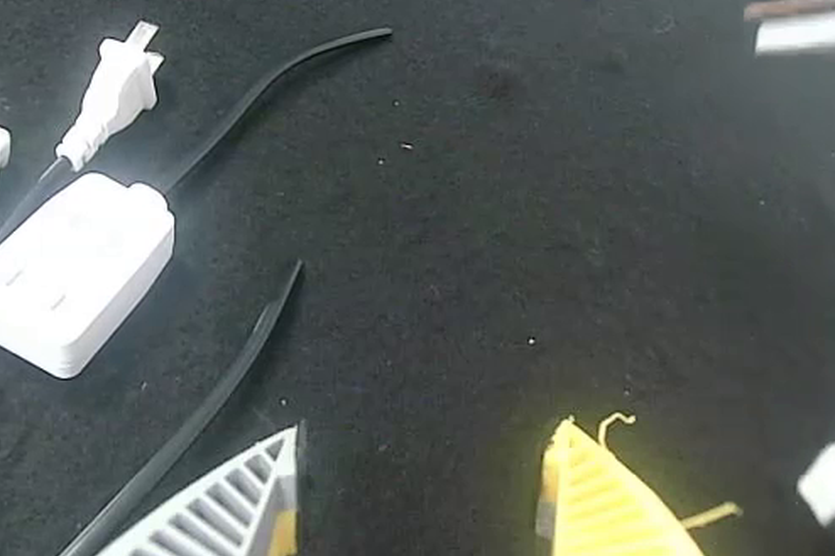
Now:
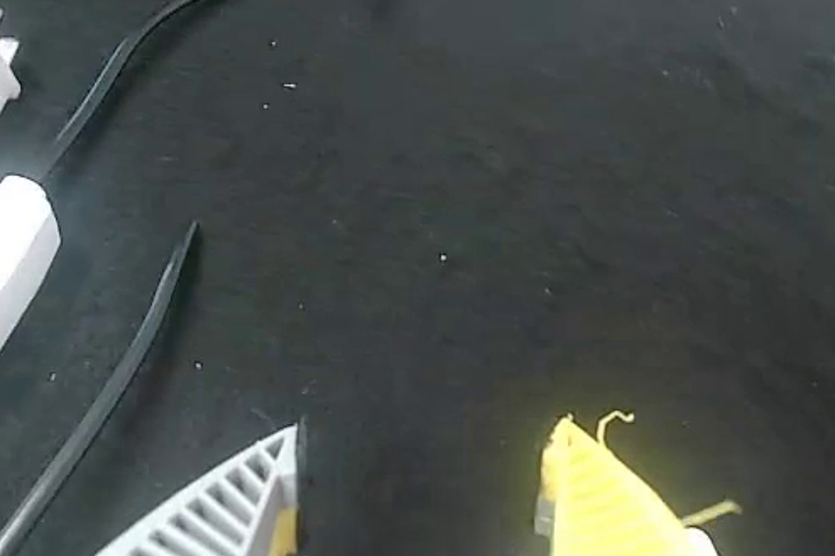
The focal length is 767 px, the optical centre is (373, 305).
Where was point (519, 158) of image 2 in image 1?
[615, 258]
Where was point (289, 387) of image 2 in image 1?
[367, 441]
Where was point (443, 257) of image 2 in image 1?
[532, 341]
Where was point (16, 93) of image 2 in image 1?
[151, 105]
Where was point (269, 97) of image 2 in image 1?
[385, 153]
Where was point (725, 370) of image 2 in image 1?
[791, 509]
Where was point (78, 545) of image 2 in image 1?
out of view
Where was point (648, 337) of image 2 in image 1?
[720, 460]
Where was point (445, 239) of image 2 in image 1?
[535, 322]
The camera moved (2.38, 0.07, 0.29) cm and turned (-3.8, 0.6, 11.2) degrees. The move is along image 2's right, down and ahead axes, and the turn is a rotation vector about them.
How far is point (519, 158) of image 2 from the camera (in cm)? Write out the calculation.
In image 1: (615, 258)
Lens distortion: small
Without the rotation = (615, 258) rotated by (3.8, -0.6, -11.2) degrees = (589, 161)
Disparity in x = 589 − 519 = 70 px
Pixels from centre = 589 − 373 = 216 px
Depth = (focal length × move right − pixels from centre × move ahead) ÷ disparity = (767 × 2.38 − 216 × 0.29) ÷ 70 = (1825.46 − 62.64) ÷ 70 = 1762.82 ÷ 70 = 25.2 cm
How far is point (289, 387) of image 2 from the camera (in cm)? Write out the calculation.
In image 1: (367, 441)
Lens distortion: small
Without the rotation = (367, 441) rotated by (3.8, -0.6, -11.2) degrees = (380, 389)
Disparity in x = 380 − 289 = 91 px
Pixels from centre = 380 − 373 = 7 px
Depth = (focal length × move right − pixels from centre × move ahead) ÷ disparity = (767 × 2.38 − 7 × 0.29) ÷ 91 = (1825.46 − 2.03) ÷ 91 = 1823.43 ÷ 91 = 20.0 cm
